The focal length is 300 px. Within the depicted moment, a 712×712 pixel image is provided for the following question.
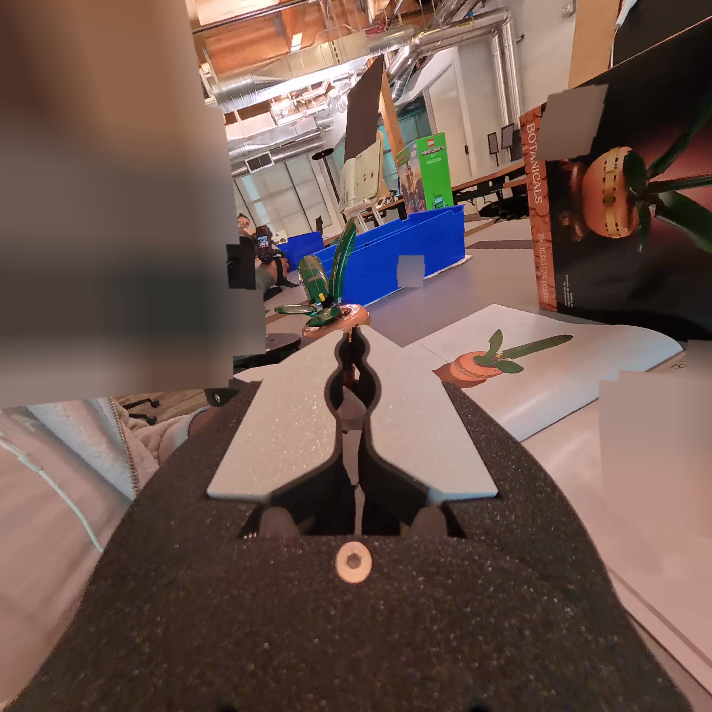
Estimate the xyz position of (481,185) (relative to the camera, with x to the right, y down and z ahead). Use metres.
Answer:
(0.995, -1.350, 2.361)

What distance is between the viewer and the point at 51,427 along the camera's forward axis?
217 mm

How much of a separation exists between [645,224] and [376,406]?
26.2cm

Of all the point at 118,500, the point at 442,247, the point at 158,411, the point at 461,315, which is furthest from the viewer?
the point at 158,411

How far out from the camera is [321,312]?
0.310 m

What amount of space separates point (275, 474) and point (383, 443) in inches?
1.04

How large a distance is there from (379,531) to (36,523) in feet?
0.636

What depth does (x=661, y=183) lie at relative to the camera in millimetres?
196

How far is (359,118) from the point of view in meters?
1.149

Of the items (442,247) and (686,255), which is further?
(442,247)

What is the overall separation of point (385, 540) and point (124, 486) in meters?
0.226

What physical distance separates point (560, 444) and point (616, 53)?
0.373 metres

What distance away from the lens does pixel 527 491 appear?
2.52 inches

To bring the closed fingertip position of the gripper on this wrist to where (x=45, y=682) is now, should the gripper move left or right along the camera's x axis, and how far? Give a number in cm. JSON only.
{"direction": "left", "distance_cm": 4.1}

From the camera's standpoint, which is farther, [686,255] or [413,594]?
[686,255]

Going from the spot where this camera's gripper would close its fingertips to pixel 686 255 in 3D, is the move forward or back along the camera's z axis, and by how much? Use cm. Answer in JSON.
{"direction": "forward", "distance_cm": 5.6}

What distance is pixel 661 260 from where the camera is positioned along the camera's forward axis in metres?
0.214

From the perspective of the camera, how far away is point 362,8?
13.941ft

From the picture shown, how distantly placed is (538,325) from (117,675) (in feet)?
1.192

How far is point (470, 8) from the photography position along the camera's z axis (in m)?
4.156

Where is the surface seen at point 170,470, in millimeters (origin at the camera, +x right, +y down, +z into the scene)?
(-43, 26, 69)

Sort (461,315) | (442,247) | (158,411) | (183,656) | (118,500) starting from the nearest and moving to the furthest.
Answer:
(183,656)
(118,500)
(461,315)
(442,247)
(158,411)

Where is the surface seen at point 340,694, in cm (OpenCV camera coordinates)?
(-0.2, 4.2, 3.7)

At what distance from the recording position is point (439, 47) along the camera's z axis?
422.6 cm

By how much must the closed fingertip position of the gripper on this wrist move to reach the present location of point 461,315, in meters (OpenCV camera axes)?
(0.142, -0.044, 0.257)

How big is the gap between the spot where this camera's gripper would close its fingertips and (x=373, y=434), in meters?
0.073
